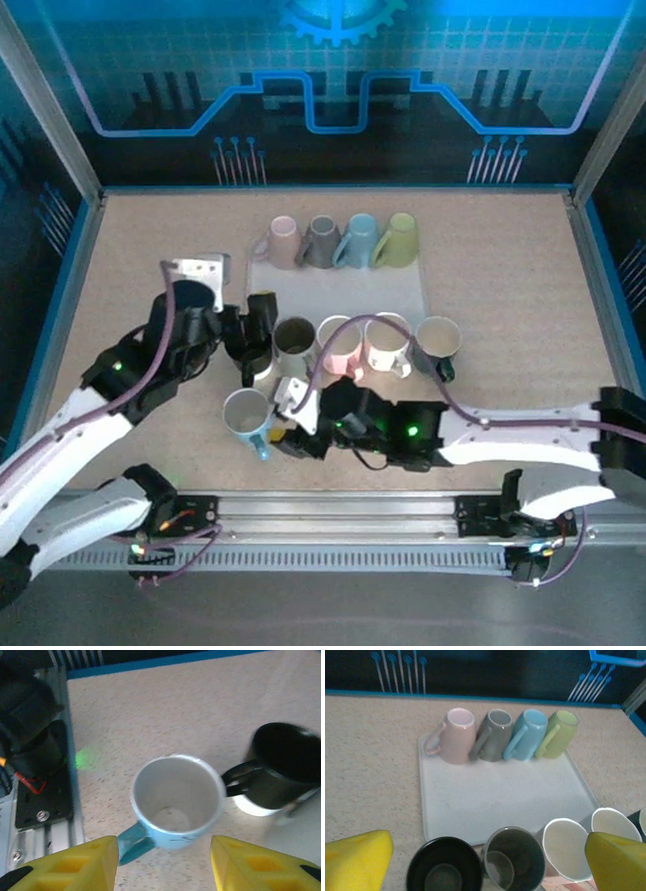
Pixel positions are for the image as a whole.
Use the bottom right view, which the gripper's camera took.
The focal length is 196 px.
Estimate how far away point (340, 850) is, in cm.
7.1
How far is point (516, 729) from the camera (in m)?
0.43
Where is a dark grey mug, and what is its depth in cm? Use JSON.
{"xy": [514, 860], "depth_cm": 32.1}
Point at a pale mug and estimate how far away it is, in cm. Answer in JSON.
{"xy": [568, 848], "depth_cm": 29.6}
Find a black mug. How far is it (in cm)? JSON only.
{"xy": [444, 871], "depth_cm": 30.7}
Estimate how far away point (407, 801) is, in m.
0.37
